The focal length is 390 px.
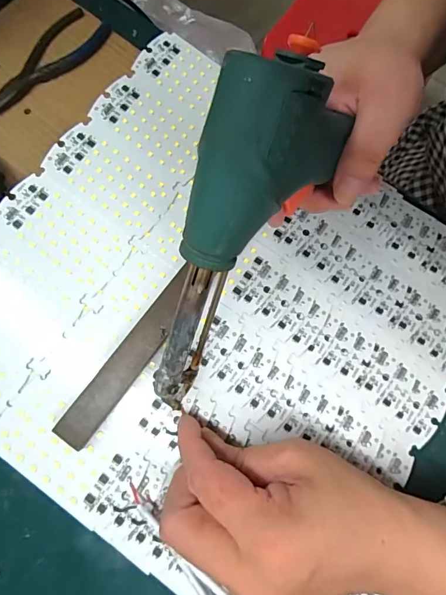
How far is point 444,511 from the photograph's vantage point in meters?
0.214

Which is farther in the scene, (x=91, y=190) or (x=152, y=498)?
(x=91, y=190)

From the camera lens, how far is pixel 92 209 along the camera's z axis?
0.261 m

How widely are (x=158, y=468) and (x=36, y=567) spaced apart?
0.102 m

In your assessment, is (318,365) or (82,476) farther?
(318,365)

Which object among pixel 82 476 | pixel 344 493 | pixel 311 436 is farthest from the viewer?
pixel 311 436

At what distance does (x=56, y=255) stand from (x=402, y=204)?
251 millimetres

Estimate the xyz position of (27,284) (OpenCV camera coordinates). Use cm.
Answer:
(-12.7, -0.9, 25.0)

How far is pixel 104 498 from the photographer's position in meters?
0.234

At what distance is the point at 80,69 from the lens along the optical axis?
1.078 ft

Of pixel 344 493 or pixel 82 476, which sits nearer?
pixel 344 493

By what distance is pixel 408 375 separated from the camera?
0.904ft

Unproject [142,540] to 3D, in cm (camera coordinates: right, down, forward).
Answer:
(-4.7, 13.9, 23.6)

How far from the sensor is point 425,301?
28.4cm

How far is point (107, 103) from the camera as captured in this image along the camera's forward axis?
27.1 cm

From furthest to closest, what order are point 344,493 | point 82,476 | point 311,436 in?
point 311,436 > point 82,476 > point 344,493

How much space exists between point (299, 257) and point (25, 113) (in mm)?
265

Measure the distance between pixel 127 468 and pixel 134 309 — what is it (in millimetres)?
94

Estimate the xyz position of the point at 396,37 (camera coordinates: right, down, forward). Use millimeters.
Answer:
(94, -142, 203)

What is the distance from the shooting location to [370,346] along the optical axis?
0.275 meters

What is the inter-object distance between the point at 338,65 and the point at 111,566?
31.9 cm

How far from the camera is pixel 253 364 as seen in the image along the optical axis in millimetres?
257

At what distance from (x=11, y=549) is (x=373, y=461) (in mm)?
238
